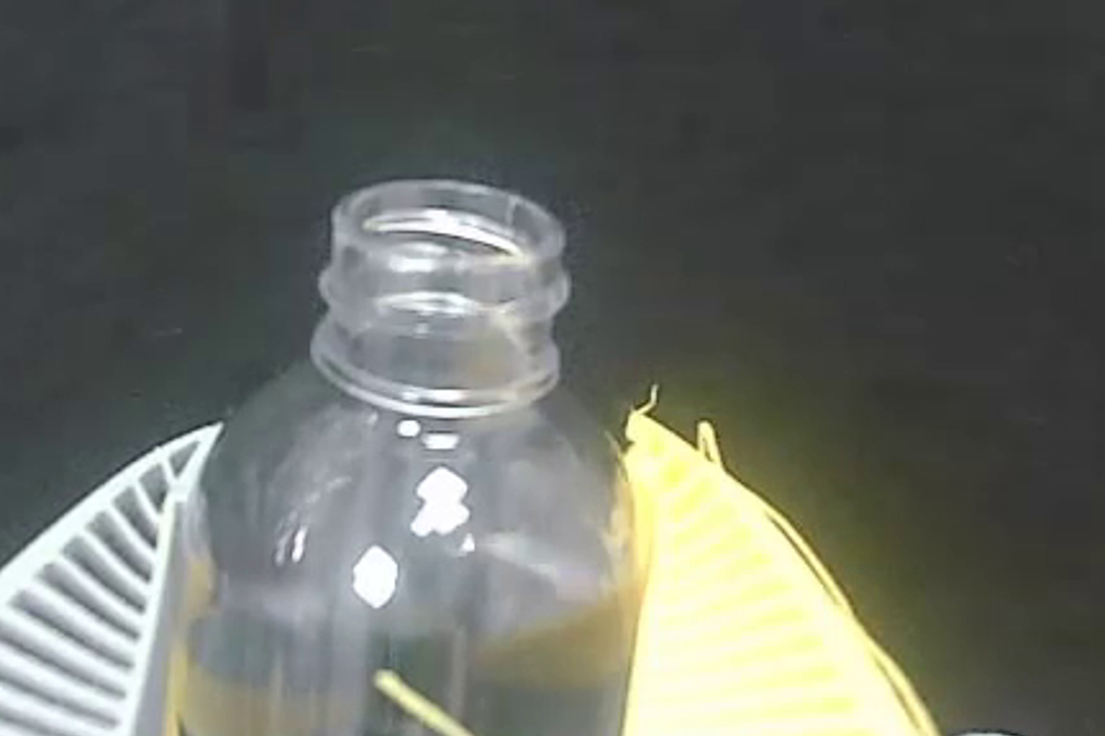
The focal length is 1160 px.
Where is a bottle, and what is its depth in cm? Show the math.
Location: (408, 516)
Opposite edges: (182, 552), (633, 570)
Apparent size = √((633 − 182)² + (570 − 552)²) = 451 px
True size ≈ 4.1 cm
Distance = focal length × true size / apparent size = 1160 × 4.1 / 451 = 10.5 cm
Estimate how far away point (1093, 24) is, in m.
0.237
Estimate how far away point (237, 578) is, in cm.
10.2
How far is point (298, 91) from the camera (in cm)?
20.2
